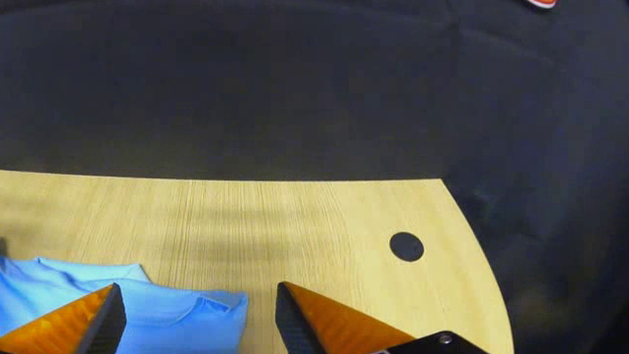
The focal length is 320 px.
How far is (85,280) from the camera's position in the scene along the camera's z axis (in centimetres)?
25.4

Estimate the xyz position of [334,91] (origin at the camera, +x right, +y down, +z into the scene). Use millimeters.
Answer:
(26, -100, 325)

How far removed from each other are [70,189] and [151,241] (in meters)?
0.173

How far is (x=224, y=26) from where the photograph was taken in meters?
0.239

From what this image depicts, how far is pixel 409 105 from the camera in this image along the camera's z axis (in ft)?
1.179

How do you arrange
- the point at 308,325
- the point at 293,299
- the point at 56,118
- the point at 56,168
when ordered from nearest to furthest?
the point at 308,325, the point at 293,299, the point at 56,118, the point at 56,168

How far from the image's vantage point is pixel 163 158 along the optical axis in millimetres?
370

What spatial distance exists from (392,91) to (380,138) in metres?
0.083

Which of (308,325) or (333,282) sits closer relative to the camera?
(308,325)

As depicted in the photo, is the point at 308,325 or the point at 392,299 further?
the point at 392,299

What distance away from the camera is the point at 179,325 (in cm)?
25.0

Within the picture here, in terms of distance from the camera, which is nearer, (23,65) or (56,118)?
(23,65)

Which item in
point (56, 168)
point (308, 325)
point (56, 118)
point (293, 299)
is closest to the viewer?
point (308, 325)

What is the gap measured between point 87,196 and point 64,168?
0.067m

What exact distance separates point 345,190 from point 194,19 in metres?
0.334

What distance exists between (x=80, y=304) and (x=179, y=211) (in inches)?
11.38

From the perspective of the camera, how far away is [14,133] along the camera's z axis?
0.893ft

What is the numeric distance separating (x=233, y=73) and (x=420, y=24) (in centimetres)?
20.0

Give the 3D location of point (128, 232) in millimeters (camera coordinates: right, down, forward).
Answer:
(-219, 83, 327)

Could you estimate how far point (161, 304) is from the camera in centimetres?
26.4

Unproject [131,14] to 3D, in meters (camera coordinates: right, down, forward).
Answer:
(-0.146, -0.164, 0.204)

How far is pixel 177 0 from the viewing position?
8.13 inches

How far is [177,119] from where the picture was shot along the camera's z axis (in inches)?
12.55
